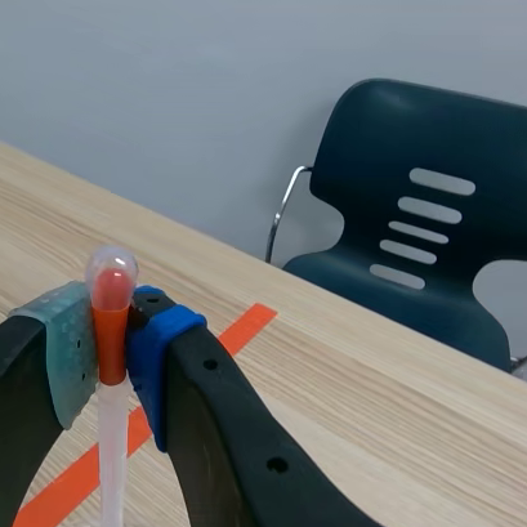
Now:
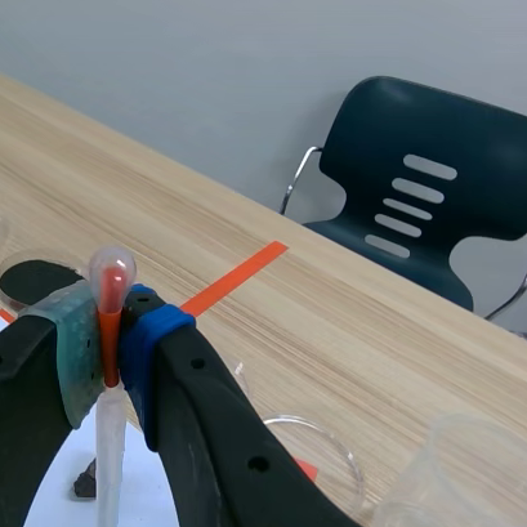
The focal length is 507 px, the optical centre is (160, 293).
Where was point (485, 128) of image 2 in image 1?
[507, 130]
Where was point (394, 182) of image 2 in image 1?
[401, 201]
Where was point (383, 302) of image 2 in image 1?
[427, 393]
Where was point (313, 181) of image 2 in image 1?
[304, 205]
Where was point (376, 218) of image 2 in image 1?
[382, 244]
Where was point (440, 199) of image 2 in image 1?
[456, 218]
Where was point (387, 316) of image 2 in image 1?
[438, 420]
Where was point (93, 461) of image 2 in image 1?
out of view
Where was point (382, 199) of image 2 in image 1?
[387, 222]
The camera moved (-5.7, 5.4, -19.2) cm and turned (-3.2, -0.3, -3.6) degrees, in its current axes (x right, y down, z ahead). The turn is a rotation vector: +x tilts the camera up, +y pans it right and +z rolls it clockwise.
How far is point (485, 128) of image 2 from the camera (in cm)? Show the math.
In image 1: (507, 130)
Lens distortion: too large to triangulate
Depth: about 97.8 cm
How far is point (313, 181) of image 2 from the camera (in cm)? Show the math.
In image 1: (304, 205)
Lens distortion: small
With the camera's turn undone = (304, 205) rotated by (3.2, 0.3, 3.6) degrees = (315, 185)
Disparity in y = 185 - 181 = 4 px, too small to triangulate
Depth: about 126.3 cm
